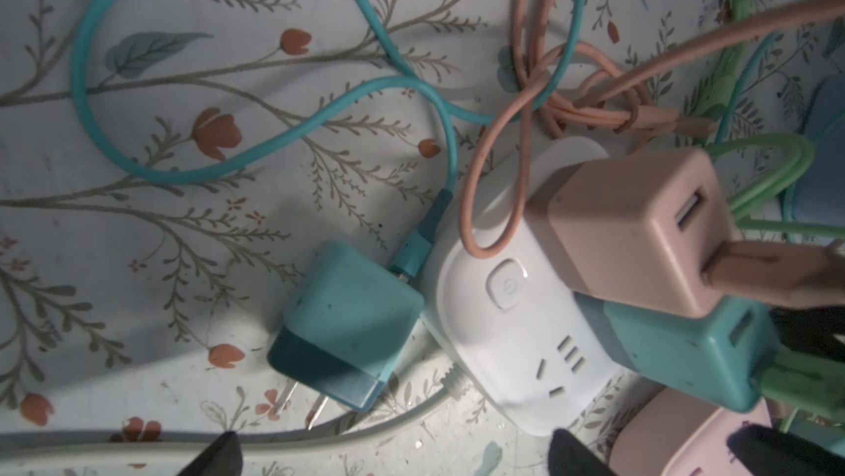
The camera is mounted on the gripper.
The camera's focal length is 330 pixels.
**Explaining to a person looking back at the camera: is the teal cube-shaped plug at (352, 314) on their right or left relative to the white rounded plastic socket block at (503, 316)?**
right

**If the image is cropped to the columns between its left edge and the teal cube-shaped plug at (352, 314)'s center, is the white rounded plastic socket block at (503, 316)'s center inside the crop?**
no

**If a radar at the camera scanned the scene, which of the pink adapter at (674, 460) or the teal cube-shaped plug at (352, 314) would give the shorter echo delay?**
the teal cube-shaped plug

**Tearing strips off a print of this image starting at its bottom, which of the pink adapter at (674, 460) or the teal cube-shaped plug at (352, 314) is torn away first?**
the pink adapter

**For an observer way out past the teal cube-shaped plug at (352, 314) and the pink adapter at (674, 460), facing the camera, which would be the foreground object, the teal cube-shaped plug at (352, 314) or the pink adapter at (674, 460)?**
the pink adapter

